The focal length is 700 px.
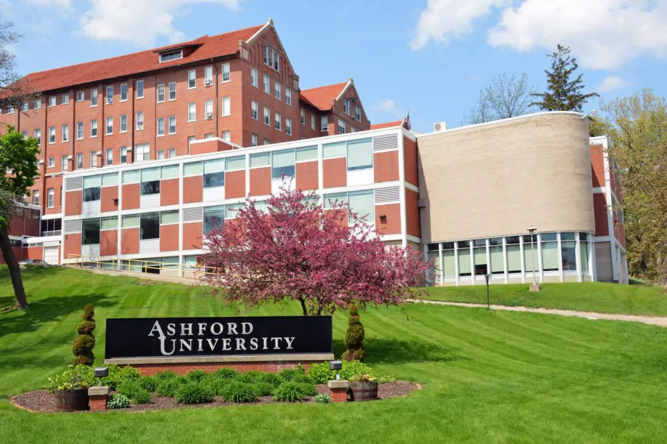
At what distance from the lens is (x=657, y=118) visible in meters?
54.8

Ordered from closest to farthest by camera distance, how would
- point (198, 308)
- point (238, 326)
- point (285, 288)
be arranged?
1. point (238, 326)
2. point (285, 288)
3. point (198, 308)

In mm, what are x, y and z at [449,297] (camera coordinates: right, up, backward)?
(6413, -4168, -38500)

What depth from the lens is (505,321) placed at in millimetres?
30641

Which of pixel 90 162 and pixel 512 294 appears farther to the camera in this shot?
pixel 90 162

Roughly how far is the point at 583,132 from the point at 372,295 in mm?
28007

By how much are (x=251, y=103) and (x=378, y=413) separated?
50.1 metres

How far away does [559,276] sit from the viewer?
4334 centimetres

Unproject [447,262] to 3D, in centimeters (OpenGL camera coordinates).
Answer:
(771, -272, -4706)

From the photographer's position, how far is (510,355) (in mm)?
23547

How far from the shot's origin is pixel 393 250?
2389 cm

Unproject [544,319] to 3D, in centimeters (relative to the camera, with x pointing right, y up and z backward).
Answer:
(931, -430, -3073)

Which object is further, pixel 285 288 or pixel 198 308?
pixel 198 308

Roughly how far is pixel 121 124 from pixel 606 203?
43.5 metres

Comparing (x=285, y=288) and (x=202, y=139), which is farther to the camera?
(x=202, y=139)

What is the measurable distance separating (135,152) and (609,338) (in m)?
48.9

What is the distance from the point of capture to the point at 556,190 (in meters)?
43.5

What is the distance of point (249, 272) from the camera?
76.4 ft

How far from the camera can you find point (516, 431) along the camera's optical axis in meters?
11.9

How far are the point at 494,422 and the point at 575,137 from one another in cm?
3531

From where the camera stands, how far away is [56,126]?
6962cm

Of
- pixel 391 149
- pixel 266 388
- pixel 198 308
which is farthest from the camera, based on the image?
pixel 391 149

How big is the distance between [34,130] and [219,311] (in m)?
47.1
